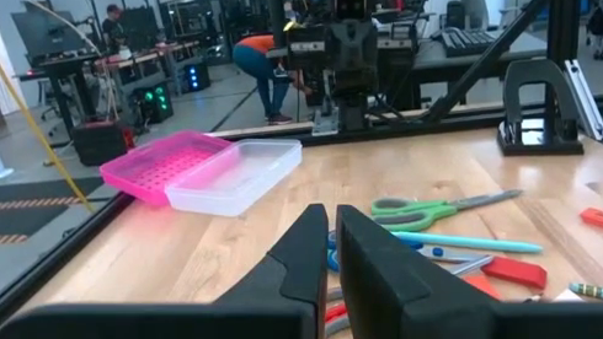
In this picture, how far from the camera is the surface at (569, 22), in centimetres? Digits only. 63.4
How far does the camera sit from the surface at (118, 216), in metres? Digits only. 0.583
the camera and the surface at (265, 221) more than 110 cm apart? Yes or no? No.
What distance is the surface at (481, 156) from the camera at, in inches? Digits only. 23.8
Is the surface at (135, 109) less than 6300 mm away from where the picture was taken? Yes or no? Yes.
